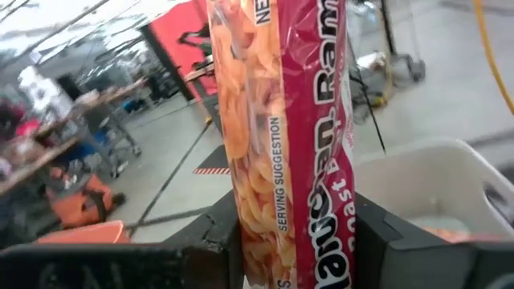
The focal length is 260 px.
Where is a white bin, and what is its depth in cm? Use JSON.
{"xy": [434, 189], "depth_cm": 21.0}
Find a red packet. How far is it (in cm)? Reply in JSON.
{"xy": [293, 137], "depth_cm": 6.2}
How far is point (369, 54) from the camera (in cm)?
277.8
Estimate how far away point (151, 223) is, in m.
2.10
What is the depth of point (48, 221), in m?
2.76
